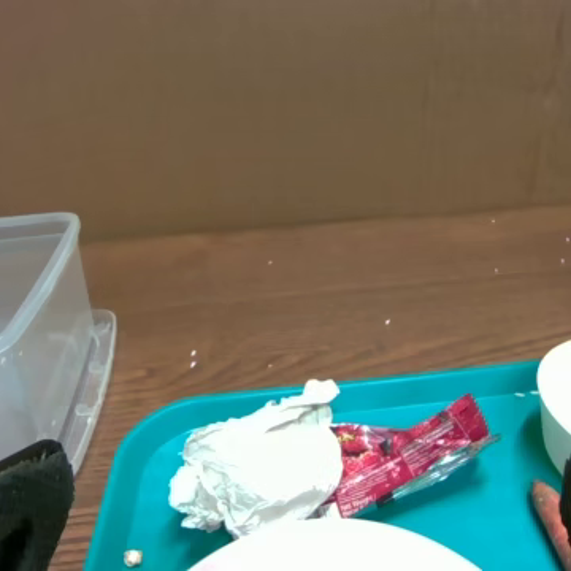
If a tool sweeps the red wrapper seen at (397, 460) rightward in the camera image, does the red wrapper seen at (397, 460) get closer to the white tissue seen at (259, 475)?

no

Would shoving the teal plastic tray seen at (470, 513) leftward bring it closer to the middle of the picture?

yes

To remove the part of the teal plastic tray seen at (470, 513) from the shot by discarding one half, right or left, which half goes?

right

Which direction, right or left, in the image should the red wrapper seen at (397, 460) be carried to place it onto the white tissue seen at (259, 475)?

left

